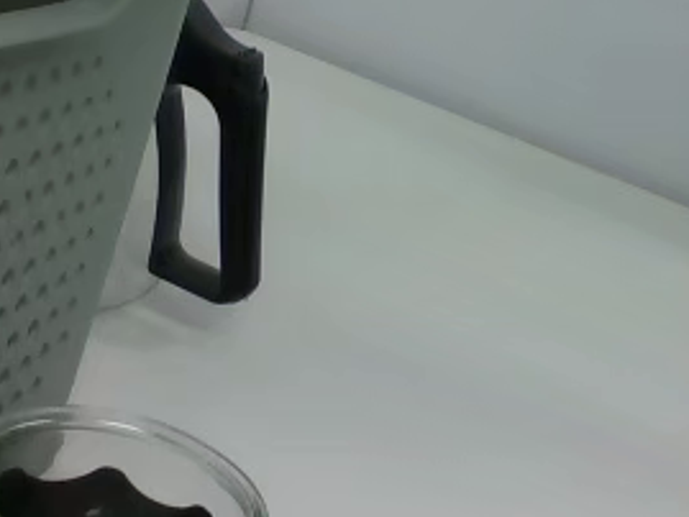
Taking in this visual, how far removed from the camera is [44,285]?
0.386m

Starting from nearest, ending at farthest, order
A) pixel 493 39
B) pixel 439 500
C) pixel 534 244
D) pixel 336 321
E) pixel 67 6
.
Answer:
pixel 67 6 → pixel 439 500 → pixel 336 321 → pixel 534 244 → pixel 493 39

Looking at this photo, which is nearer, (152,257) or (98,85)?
(98,85)

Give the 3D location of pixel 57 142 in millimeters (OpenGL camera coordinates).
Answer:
(-66, 27, -358)

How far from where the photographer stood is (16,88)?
1.072ft

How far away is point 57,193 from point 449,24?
0.629 meters

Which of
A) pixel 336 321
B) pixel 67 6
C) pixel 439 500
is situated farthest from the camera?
pixel 336 321

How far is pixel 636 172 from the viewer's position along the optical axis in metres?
0.945

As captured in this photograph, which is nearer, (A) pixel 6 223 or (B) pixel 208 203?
(A) pixel 6 223

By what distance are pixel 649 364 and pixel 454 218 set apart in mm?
146

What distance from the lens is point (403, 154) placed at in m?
0.856

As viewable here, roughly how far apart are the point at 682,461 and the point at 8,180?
1.112ft

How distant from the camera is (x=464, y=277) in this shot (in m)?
0.709

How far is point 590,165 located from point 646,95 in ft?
0.182

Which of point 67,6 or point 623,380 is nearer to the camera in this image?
point 67,6

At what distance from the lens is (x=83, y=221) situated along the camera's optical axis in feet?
1.290

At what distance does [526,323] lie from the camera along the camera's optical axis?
26.84 inches

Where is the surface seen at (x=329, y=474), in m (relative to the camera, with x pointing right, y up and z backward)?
(-0.005, -0.070, -0.511)

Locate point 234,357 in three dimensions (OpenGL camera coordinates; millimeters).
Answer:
(-40, -36, -566)

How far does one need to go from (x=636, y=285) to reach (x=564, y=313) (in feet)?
0.261

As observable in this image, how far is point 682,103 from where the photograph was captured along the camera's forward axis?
924 millimetres

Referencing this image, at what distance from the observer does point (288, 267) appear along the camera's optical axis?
0.661m

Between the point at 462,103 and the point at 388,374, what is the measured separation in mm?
418
